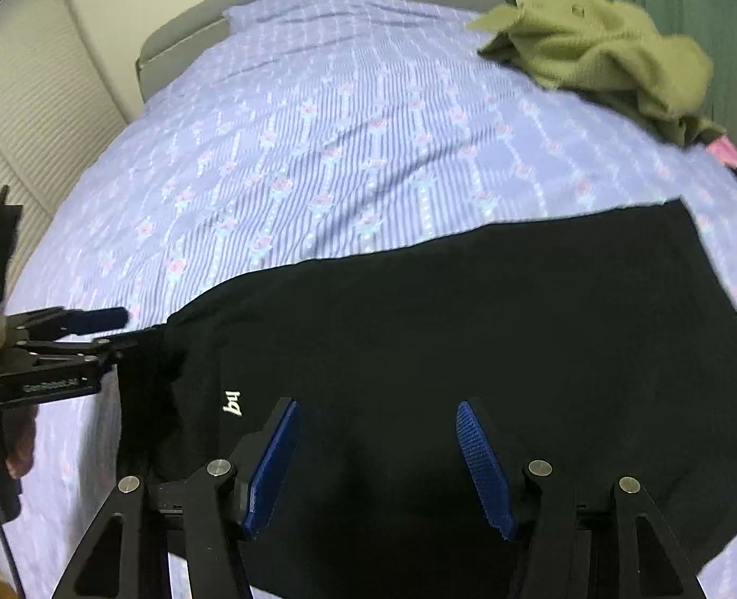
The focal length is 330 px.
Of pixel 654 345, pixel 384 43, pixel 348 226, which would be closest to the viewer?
pixel 654 345

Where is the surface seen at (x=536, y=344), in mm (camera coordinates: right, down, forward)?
(100, 26, 176)

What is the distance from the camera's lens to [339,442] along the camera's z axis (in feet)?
0.57

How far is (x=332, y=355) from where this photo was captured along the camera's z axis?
20.2cm

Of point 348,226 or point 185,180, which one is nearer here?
point 348,226

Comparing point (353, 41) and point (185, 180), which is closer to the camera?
point (185, 180)

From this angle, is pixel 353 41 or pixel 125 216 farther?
pixel 353 41

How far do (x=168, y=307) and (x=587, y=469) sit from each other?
341 millimetres

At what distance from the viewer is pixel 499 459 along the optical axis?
0.252 feet

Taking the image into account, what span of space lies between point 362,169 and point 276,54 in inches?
32.59

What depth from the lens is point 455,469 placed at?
0.497ft

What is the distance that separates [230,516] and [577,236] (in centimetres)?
26.3

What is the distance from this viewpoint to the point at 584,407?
0.15 meters

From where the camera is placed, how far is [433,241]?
0.23 meters

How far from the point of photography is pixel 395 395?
0.596ft

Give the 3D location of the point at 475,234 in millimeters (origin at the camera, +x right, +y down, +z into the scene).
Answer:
(77, -48, 227)

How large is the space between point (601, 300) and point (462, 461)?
0.14m

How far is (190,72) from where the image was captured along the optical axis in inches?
35.33

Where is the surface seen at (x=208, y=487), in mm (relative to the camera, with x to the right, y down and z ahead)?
(-40, 46, 64)

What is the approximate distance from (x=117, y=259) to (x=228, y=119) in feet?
1.02

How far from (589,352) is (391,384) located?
12.4cm

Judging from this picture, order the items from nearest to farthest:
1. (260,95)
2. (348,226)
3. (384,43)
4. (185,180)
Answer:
(348,226), (185,180), (260,95), (384,43)

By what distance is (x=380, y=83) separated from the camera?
43.7 centimetres
